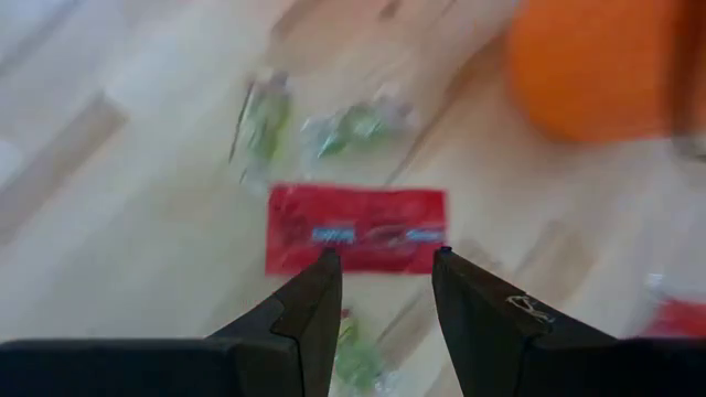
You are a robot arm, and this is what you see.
Query: Along the approach axis only, how far from the fingertips to the red packet seen at (355, 229) in metres? Round it. Answer in JSON.
Result: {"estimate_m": 0.10}
Query: From the jaws, how far left or right is the red packet seen at (355, 229) in metres? Round it. Answer in JSON. Use signs: + is right.
Result: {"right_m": -0.01}
